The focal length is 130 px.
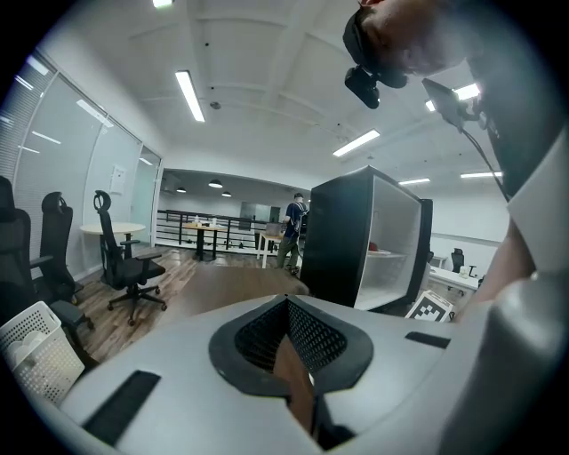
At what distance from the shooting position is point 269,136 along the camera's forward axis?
337.5cm

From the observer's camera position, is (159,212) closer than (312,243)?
No

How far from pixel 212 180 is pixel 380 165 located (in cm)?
596.9

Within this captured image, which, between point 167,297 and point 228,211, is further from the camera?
point 228,211

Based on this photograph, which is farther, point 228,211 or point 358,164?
point 228,211

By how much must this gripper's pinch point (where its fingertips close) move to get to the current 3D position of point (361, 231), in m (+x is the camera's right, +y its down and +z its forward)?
(0.207, -0.051, 0.237)

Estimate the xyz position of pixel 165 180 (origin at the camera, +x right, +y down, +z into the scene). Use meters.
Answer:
(-4.278, -1.801, 3.757)

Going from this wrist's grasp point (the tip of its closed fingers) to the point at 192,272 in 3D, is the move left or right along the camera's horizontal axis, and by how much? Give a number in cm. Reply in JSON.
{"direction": "left", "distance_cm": 161.3}

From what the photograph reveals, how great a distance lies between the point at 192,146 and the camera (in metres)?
2.827

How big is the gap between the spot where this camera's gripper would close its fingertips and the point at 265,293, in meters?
0.484

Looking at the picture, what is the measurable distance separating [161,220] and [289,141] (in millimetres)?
4456

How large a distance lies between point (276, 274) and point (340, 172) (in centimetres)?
456.5

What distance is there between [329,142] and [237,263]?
13.620ft

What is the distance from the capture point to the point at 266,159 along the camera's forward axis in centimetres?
348.3

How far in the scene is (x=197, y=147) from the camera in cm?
288.5

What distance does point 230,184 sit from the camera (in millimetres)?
4815

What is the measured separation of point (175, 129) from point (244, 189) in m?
3.063

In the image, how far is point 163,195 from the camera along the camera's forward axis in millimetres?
3877

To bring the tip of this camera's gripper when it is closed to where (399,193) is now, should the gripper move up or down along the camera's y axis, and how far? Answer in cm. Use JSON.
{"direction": "up", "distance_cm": 19.1}

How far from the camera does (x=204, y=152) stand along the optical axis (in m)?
2.965

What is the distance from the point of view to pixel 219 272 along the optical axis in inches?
26.47

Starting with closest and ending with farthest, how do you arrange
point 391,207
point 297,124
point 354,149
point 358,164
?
1. point 391,207
2. point 297,124
3. point 354,149
4. point 358,164

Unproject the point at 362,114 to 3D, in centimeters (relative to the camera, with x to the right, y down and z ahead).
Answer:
(172.9, -259.5, 217.9)

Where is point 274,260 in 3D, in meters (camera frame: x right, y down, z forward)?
(-0.274, 0.817, 3.561)

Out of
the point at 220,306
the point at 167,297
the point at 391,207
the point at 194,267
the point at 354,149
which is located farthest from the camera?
the point at 354,149

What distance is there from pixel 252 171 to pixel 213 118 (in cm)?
189.9

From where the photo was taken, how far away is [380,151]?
10.216 feet
